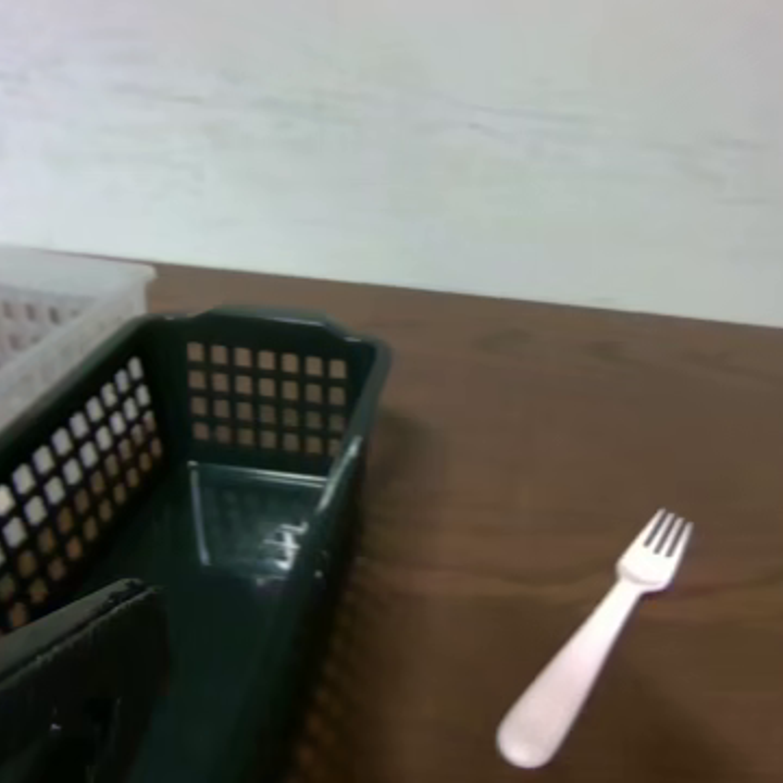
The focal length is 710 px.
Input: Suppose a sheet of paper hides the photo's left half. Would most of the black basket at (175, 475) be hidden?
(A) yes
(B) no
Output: (A)
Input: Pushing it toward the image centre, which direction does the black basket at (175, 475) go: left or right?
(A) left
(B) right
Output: (B)
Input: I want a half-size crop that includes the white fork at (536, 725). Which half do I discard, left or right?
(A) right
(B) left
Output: (B)
